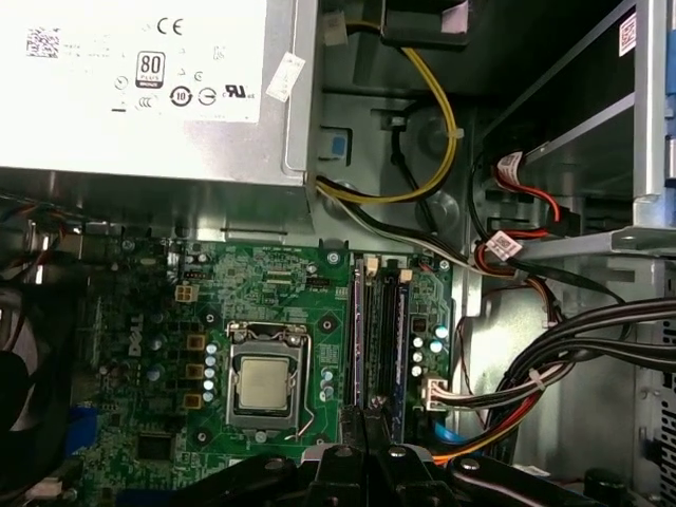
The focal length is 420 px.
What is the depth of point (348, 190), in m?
0.256
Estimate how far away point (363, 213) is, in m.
0.265
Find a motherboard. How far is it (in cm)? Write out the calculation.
Pixel: (217, 345)
Endpoints: (93, 371), (448, 371)
Apparent span = 448 - 93 = 355 px
Actual span ≈ 22.5 cm
Distance = focal length × actual span / apparent span = 420 × 22.5 / 355 = 26.6 cm
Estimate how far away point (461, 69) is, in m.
0.234
